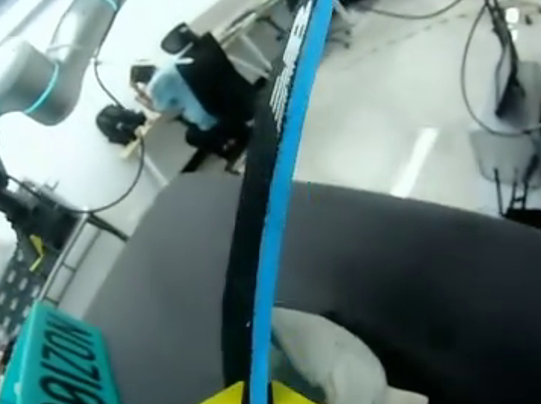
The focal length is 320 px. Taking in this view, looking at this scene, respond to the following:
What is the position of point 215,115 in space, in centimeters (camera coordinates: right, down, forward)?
(-35.1, -58.0, 204.8)

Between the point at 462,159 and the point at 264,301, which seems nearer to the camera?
the point at 264,301

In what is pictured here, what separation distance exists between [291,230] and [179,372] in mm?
209

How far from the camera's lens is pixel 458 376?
0.149 m

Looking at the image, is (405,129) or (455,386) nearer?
(455,386)

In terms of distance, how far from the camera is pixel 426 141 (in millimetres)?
1352

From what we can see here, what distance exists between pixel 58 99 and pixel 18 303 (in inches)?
100.29

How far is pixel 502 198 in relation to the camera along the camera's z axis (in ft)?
2.656

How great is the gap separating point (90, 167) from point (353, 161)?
2.268 m

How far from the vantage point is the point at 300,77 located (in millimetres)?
90

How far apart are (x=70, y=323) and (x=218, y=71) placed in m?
1.790

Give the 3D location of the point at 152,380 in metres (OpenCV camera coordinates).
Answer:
(-0.153, 0.223, 0.342)

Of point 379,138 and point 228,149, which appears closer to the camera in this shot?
point 379,138

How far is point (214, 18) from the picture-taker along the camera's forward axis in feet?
10.083

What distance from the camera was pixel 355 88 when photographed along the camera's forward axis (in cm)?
211.8

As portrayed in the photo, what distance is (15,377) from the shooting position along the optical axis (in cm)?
43.9

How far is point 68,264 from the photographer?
99.76 inches

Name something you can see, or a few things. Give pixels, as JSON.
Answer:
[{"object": "shoe", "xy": [343, 362]}, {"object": "insole", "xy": [273, 180]}]
